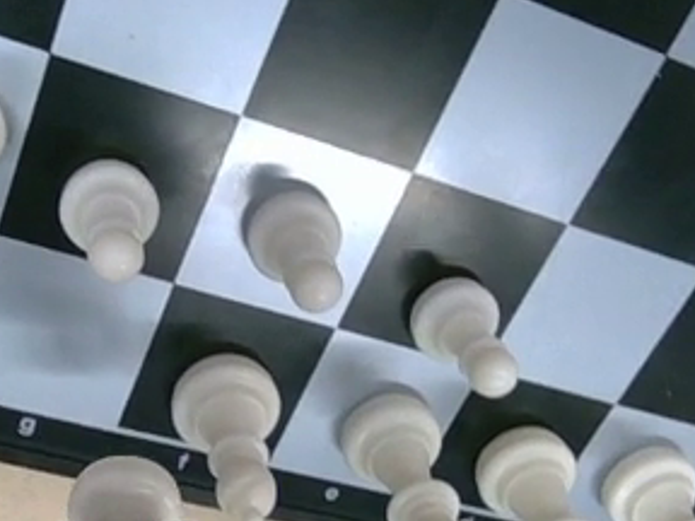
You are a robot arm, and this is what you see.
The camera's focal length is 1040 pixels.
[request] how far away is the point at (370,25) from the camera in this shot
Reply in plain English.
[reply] Depth: 17 cm.
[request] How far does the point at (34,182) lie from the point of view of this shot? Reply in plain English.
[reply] The point at (34,182) sits about 16 cm away.
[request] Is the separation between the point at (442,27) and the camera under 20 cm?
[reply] Yes
